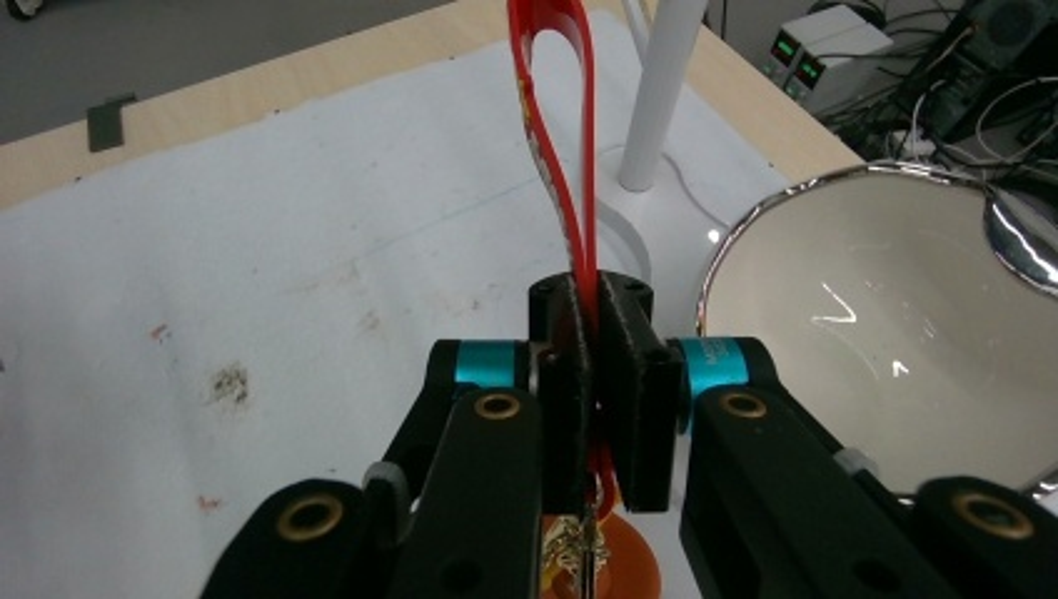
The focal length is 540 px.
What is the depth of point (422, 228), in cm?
31.5
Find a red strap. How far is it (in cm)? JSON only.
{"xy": [557, 113], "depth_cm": 36.5}
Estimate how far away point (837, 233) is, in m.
0.226
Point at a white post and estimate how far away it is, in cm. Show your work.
Location: (662, 88)
Endpoints: (640, 87), (678, 98)
Apparent span = √((678 - 640)² + (98 - 87)²) = 40 px
Physical span ≈ 1.9 cm
Depth = focal length × physical span / apparent span = 540 × 1.9 / 40 = 25.6 cm
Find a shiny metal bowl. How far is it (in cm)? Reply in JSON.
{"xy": [872, 338], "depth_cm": 24.1}
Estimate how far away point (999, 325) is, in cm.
19.7
